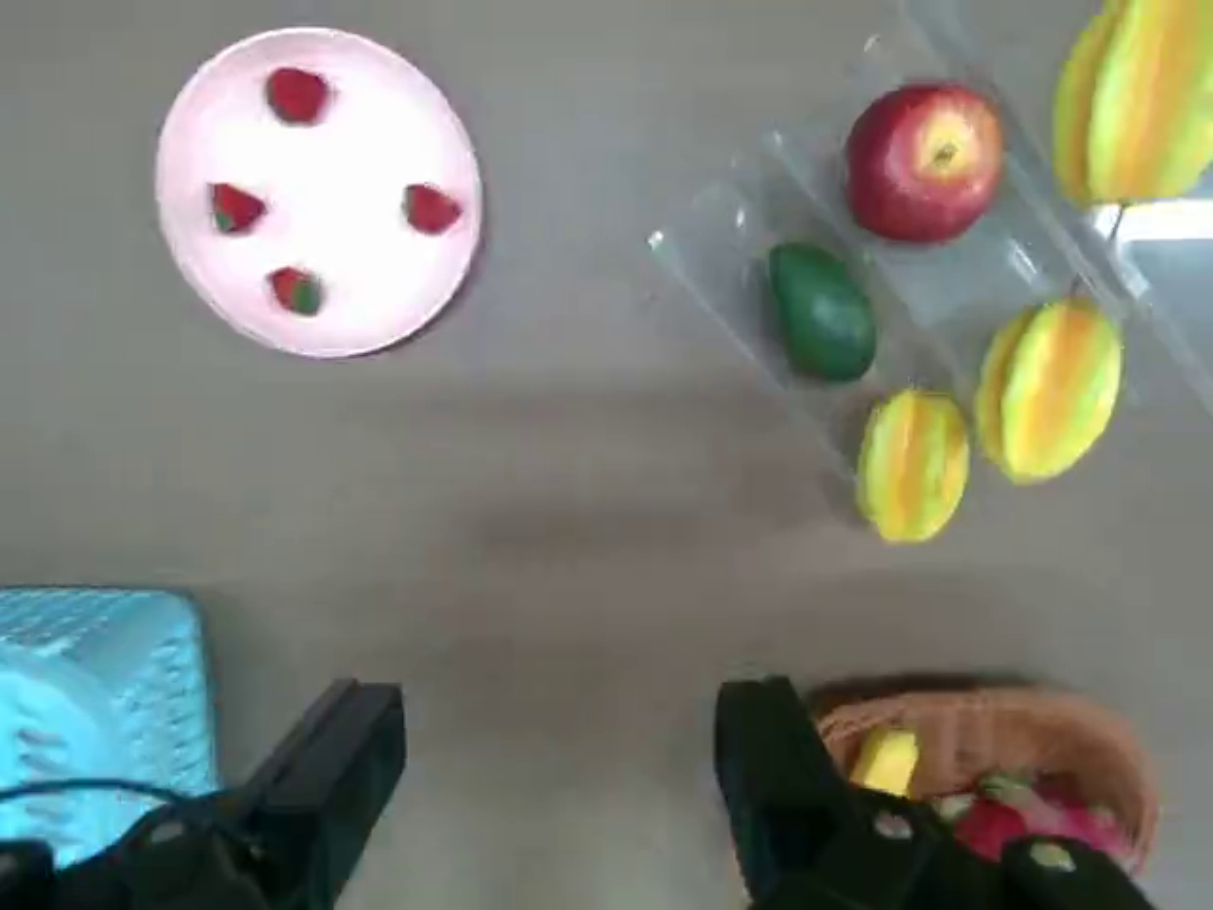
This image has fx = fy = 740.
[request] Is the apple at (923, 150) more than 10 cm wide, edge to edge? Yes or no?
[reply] no
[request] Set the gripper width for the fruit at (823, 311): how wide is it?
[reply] Approximately 5.5 cm.
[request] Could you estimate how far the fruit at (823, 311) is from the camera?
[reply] 44.5 cm from the camera.
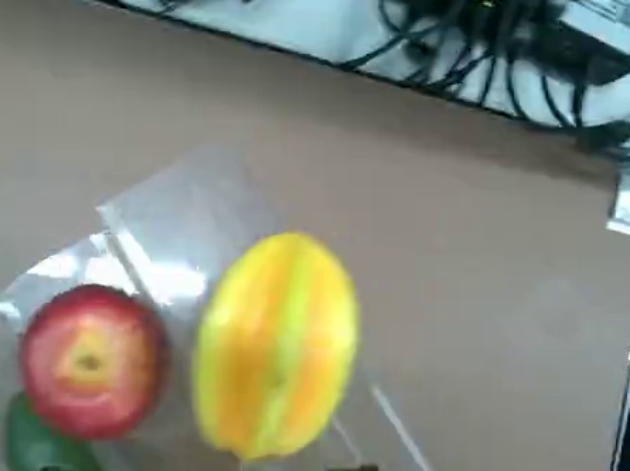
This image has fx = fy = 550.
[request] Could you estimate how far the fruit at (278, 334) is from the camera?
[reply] 22.2 cm from the camera.
